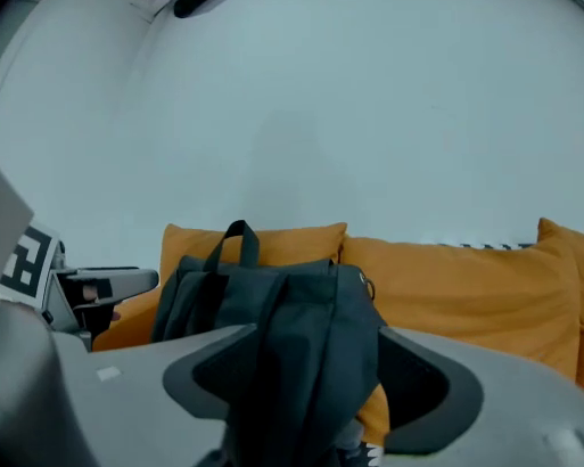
In this image, the depth of the point at (461, 201) is roughly 0.310m.
In this image, the depth of the point at (238, 183) is roughly 0.538m.
In this image, the depth of the point at (364, 251) is roughly 0.256m.
In this image, the depth of the point at (228, 103) is roughly 0.525m.
In this image, the depth of the point at (420, 115) is roughly 0.322m.
In this image, the depth of the point at (430, 124) is roughly 0.315m.
The point at (457, 197) lies at roughly 0.314m from the camera.
The 3D distance between the point at (461, 201) and the point at (457, 197) comes to 0.016m.
